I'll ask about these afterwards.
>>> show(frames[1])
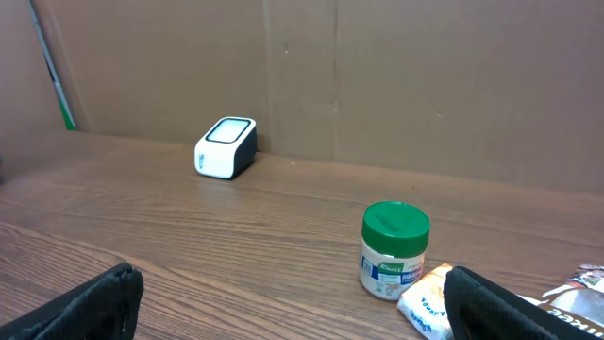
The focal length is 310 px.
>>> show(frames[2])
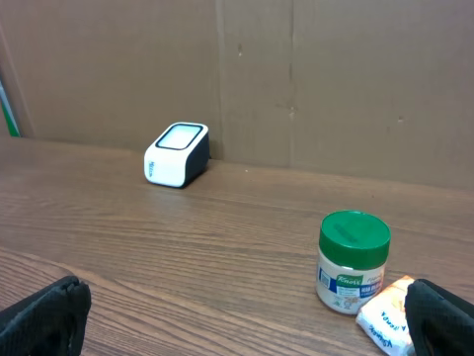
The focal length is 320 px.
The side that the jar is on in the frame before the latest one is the right.
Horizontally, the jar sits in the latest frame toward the right.
